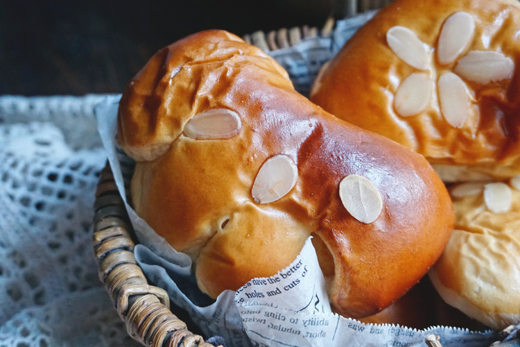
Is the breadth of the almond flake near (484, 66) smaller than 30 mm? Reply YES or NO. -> YES.
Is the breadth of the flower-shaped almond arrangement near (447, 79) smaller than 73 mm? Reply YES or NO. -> YES.
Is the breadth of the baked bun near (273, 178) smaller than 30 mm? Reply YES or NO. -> NO.
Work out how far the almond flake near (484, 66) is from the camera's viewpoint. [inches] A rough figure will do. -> The camera is 11 in from the almond flake near (484, 66).
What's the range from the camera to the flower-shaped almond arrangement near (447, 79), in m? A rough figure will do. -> About 0.30 m.
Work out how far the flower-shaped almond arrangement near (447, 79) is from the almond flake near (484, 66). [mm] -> Roughly 15 mm.
